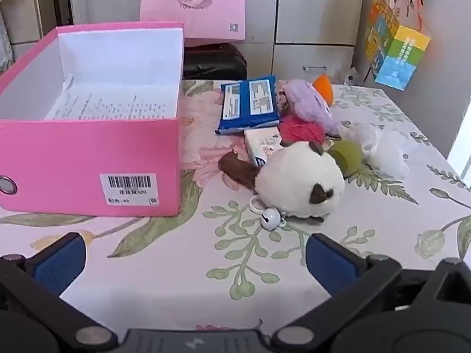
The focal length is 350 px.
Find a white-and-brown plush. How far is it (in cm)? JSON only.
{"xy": [299, 180], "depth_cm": 28.5}
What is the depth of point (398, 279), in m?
0.08
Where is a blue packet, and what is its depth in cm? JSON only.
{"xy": [251, 104], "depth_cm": 45.5}
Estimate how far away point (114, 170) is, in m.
0.29
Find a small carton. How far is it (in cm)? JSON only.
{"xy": [262, 146], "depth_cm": 38.8}
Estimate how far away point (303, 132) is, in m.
0.39
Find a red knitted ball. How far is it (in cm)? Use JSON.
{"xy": [301, 130], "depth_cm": 39.0}
